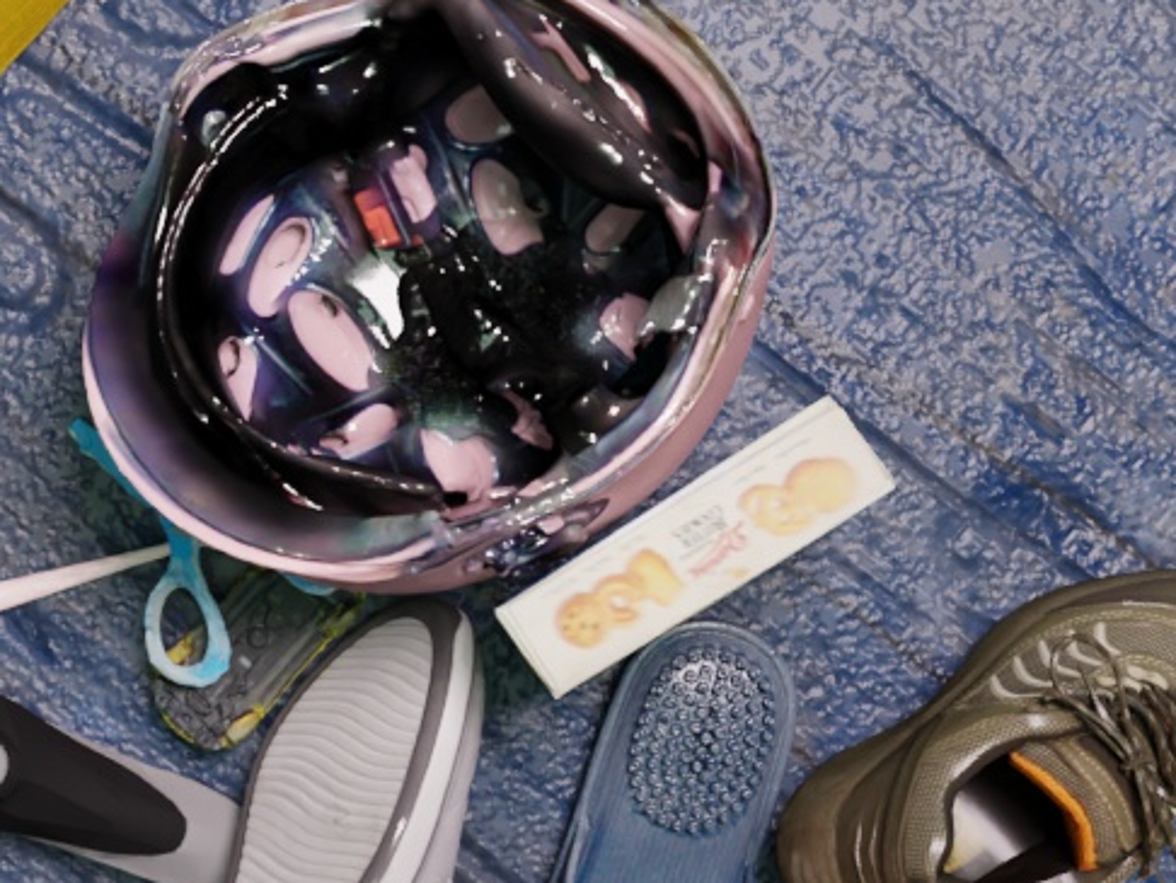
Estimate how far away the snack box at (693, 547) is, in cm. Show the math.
Endpoints: (523, 657), (864, 439)
Actual size ~ 15.6 cm
Size in the image = sqrt((864 - 523)**2 + (657 - 439)**2) = 405 px
Focal length ~ 2220 px
Distance from the camera = focal length * actual size / size in the image = 2220 * 15.6 / 405 = 85.5 cm
